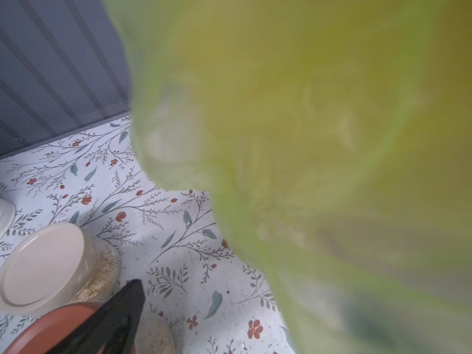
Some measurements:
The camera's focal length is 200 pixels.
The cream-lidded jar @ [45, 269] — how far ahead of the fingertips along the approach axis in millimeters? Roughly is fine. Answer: Counting only the direction the gripper points, the cream-lidded jar @ [45, 269] is ahead of the jaw tips by 69 mm.
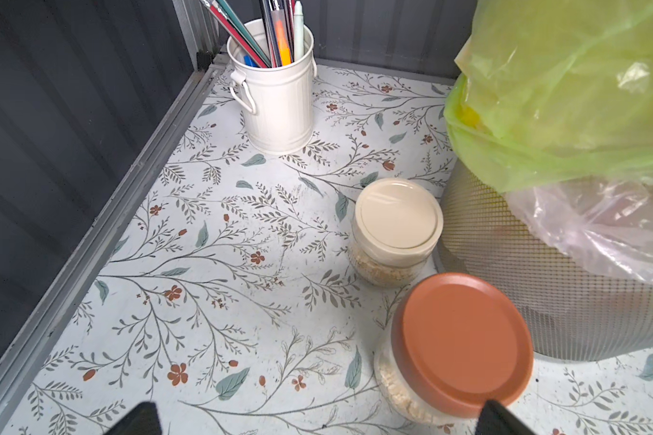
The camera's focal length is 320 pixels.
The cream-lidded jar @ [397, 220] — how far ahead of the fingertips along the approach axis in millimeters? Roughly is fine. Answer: Counting only the direction the gripper points, the cream-lidded jar @ [397, 220] is ahead of the jaw tips by 199 mm.
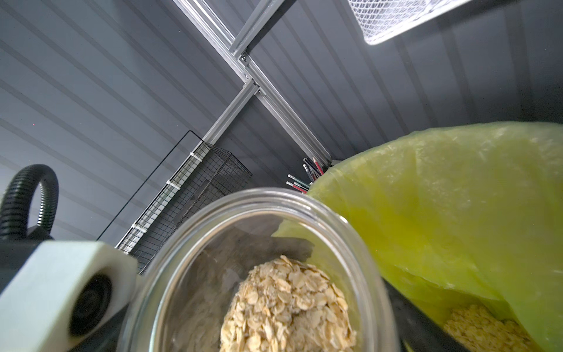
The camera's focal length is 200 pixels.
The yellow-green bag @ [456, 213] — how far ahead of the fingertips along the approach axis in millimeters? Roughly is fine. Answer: Counting only the direction the gripper points, the yellow-green bag @ [456, 213] is ahead of the jaw tips by 76 mm.
